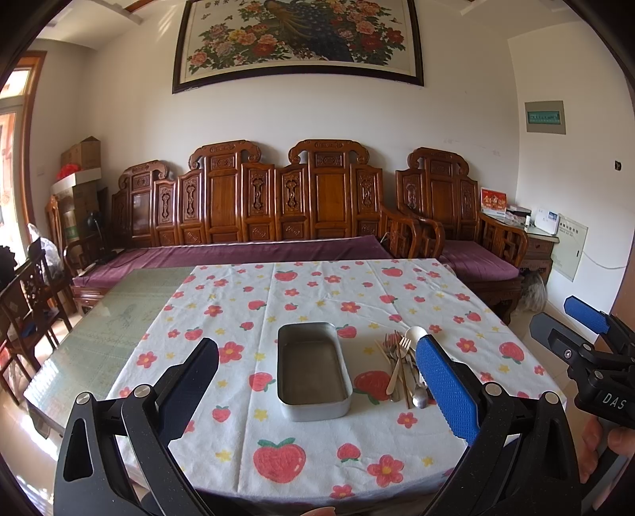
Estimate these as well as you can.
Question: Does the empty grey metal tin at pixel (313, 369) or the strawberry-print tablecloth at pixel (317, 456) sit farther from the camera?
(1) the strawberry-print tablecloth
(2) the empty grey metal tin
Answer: (2)

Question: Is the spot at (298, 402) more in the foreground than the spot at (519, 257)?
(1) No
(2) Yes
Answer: (2)

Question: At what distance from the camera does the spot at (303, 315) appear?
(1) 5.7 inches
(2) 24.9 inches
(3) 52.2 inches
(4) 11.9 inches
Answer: (2)

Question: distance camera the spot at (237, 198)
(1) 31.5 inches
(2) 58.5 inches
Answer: (2)

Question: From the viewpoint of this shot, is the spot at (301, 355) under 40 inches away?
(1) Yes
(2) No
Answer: (1)

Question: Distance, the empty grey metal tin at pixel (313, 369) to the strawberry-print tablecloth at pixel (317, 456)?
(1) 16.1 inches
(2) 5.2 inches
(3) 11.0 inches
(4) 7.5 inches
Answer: (4)

